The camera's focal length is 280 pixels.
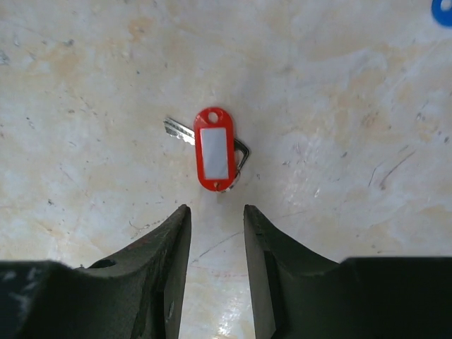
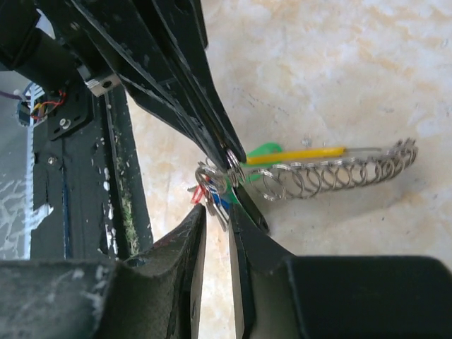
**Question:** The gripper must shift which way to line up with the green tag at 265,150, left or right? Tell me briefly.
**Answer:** Right, judging by the image.

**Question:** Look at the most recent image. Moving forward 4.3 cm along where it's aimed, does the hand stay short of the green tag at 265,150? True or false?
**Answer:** true

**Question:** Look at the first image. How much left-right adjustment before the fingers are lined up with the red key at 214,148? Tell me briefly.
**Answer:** Should be 0.3 cm to the left.

